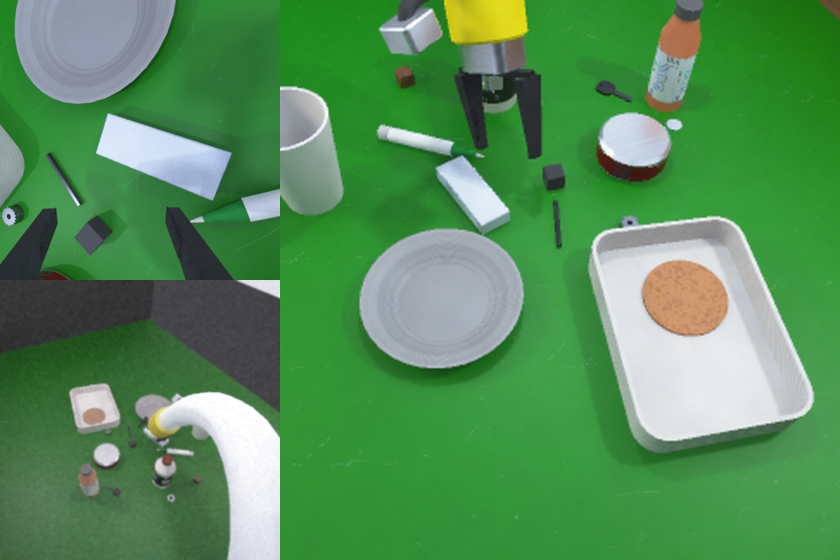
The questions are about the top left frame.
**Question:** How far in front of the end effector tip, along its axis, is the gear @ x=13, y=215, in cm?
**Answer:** 8.2cm

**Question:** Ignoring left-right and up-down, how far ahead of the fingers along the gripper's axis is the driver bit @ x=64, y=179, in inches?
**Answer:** 3.0in

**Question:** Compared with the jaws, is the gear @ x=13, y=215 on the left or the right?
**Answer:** left

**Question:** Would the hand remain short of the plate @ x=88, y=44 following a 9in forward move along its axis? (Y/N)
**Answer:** N

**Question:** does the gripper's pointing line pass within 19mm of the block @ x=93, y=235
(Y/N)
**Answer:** N

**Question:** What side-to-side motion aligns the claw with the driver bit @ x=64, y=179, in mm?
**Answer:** left 47mm

